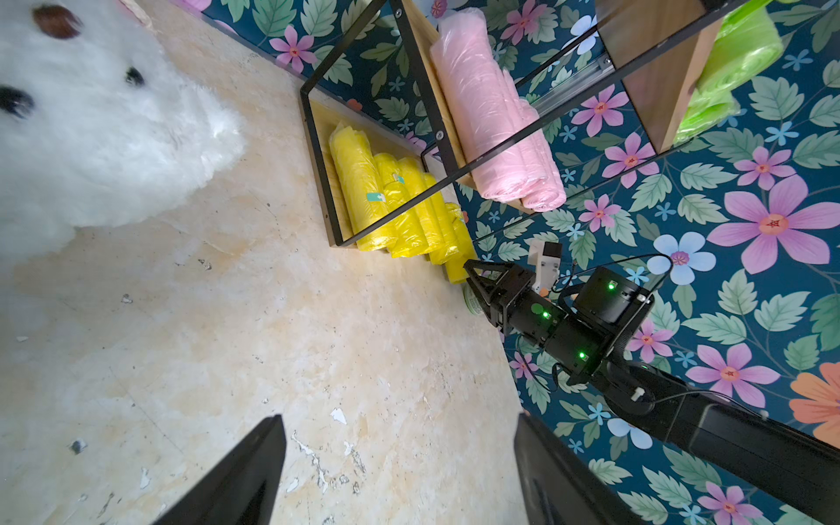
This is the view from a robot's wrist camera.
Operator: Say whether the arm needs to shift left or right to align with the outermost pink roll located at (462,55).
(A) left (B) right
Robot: B
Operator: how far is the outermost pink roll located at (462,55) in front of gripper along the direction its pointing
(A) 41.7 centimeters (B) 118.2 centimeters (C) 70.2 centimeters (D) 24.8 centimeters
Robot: D
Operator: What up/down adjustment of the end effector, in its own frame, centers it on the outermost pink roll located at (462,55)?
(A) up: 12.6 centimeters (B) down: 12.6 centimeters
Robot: A
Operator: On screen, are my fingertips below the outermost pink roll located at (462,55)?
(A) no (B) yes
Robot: B
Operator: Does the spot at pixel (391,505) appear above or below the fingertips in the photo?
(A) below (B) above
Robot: A
